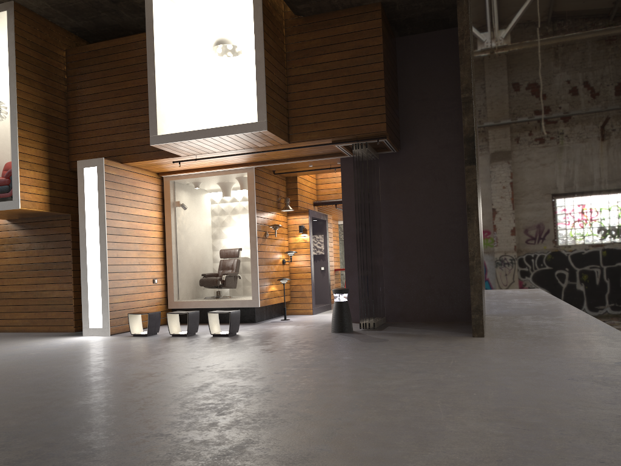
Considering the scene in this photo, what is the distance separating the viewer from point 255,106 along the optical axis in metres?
9.79

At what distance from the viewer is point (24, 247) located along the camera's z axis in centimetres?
1047

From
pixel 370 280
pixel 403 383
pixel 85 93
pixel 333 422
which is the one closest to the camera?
pixel 333 422

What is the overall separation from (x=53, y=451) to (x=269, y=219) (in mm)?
8088

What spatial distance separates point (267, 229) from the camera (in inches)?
426

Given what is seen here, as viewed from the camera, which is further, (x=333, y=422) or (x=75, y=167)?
(x=75, y=167)

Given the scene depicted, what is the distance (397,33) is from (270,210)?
4.09 metres

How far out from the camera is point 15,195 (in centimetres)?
904

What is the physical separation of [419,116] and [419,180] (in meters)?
1.12

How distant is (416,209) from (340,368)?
4.80m

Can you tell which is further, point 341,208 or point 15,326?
point 341,208

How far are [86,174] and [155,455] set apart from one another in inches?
297

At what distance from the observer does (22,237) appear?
10.5 metres

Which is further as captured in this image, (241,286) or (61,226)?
(241,286)

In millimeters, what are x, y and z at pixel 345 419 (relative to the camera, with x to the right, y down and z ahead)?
(233, 1068, 3593)

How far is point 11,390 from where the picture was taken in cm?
500

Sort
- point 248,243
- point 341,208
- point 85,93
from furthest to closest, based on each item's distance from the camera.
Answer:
1. point 341,208
2. point 248,243
3. point 85,93

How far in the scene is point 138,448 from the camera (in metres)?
3.16

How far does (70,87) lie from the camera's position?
10.1 m

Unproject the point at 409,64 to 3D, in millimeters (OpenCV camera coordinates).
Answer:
(1759, -3462, 9528)

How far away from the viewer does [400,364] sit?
5.51m

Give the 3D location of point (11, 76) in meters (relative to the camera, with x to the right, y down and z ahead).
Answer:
(-5.06, -3.09, 9.08)

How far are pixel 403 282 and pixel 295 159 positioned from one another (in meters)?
2.98
